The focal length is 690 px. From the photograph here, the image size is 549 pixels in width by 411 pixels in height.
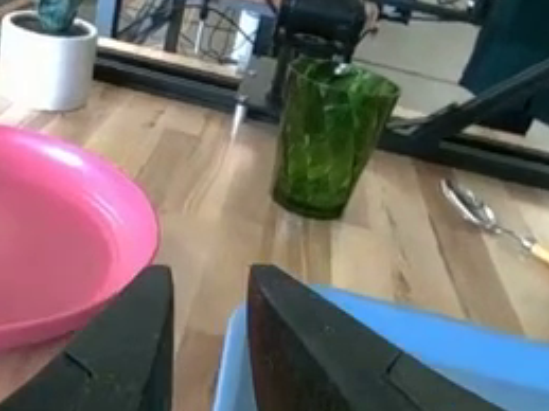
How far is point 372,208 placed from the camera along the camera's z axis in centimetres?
63.3

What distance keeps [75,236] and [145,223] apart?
0.051m

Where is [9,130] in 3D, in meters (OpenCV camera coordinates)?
(-0.204, -0.058, 0.502)

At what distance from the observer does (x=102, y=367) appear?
0.228 ft

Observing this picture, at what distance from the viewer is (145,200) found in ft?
1.495

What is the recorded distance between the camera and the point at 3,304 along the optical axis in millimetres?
367

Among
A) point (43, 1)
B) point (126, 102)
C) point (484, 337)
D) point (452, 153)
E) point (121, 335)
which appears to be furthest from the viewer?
point (452, 153)

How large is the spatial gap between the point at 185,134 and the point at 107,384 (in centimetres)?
62.7

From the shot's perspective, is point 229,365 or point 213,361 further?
point 213,361

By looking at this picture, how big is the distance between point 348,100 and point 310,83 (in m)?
0.031

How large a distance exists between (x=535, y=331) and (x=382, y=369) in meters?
0.472

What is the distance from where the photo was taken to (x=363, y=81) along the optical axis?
0.568 metres

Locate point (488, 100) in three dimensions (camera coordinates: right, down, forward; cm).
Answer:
(22.0, -11.1, 76.7)

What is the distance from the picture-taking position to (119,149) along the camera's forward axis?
611 millimetres

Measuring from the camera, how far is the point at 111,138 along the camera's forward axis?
2.053 feet

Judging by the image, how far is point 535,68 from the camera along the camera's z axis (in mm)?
761

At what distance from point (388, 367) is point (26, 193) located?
0.448 metres

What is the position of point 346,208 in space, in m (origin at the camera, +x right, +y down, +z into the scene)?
(0.059, 0.002, 0.619)

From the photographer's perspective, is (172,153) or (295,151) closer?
(295,151)

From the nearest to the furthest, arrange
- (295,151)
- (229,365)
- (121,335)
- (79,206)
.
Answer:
(121,335) → (229,365) → (79,206) → (295,151)

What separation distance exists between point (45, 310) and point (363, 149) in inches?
11.28

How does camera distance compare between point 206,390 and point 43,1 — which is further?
point 43,1

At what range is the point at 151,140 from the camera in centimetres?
64.4
